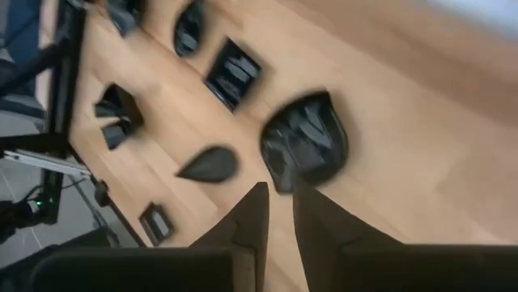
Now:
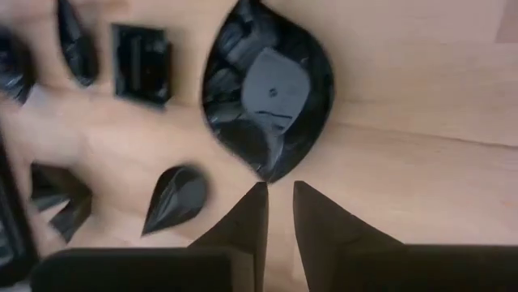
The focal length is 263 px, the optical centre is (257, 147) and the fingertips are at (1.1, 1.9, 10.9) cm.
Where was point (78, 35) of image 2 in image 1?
[195, 20]
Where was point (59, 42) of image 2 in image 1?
[179, 15]
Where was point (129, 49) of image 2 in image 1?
[229, 58]
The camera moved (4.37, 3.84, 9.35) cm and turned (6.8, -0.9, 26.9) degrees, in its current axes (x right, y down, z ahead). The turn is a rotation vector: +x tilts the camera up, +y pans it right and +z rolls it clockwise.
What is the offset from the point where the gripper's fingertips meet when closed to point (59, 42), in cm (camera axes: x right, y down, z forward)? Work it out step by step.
Same point in image 1: (179, 15)
Lens distortion: small
Corrected for the turn = (179, 15) rotated by (-6.8, 0.9, -26.9) degrees = (145, 97)
Disparity in x = 145 - 59 = 86 px
Pixels from centre = 145 - 257 = -112 px
Depth = (focal length * move right - pixels from centre * move ahead) / disparity = (263 * 4.37 - (-112) * 9.35) / 86 = (1149.31 - (-1047.2)) / 86 = 2196.51 / 86 = 25.5 cm
Right of the camera: about -19.5 cm
Down from the camera: about -10.4 cm
From the fingertips = (right, down, depth) - fingertips = (-19.5, -10.4, 25.5) - (1.1, 1.9, 10.9) = (-20.6, -12.3, 14.6) cm
Would closing now pinch that exact spot? no
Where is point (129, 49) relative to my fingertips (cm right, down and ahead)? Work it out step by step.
Same point in image 1: (229, 58)
Lens distortion: small
Corrected for the turn = (229, 58) rotated by (-6.8, 0.9, -26.9) degrees = (205, 111)
Disparity in x = 205 - 129 = 76 px
Pixels from centre = 205 - 257 = -52 px
Depth = (focal length * move right - pixels from centre * move ahead) / disparity = (263 * 4.37 - (-52) * 9.35) / 76 = (1149.31 - (-486.2)) / 76 = 1635.51 / 76 = 21.5 cm
Right of the camera: about -10.7 cm
Down from the camera: about -8.2 cm
From the fingertips = (right, down, depth) - fingertips = (-10.7, -8.2, 21.5) - (1.1, 1.9, 10.9) = (-11.8, -10.1, 10.6) cm
Would closing now pinch that exact spot? no
